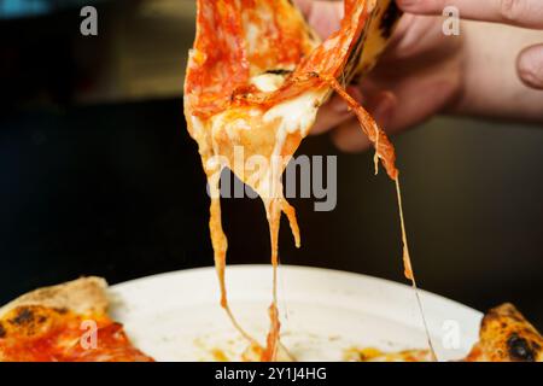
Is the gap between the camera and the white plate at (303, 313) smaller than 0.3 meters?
no
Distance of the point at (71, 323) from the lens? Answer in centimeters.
56.0 centimeters
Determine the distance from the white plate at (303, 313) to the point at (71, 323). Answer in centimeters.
12.1 centimeters
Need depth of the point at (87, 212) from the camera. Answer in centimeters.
67.2 centimeters
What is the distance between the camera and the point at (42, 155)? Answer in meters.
0.761 meters
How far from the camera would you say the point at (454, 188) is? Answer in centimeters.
71.9 centimeters
